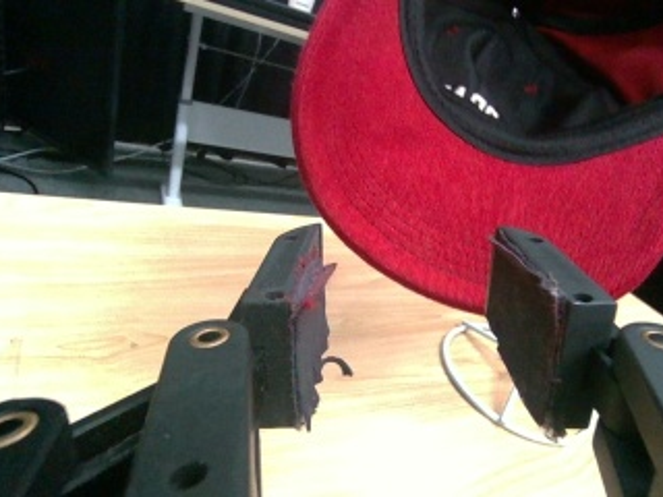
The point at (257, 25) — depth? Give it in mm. About 1061 mm.
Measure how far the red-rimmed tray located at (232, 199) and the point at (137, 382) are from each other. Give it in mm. There isn't a red-rimmed tray in this view.
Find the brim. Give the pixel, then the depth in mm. (467, 195), 199 mm
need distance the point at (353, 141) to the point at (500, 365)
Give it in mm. About 286 mm.
